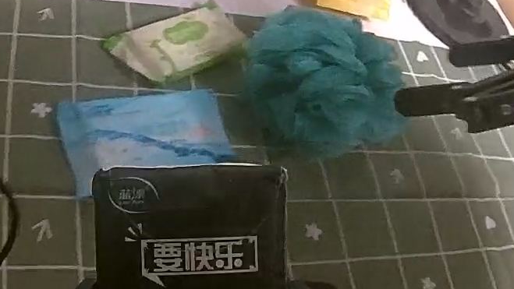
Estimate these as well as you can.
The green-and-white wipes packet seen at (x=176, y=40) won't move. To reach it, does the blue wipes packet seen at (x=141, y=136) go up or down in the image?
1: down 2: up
2
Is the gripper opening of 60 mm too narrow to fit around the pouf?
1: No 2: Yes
2
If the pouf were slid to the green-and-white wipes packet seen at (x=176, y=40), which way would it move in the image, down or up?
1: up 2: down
1
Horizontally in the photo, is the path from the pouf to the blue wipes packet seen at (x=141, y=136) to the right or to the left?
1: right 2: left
2
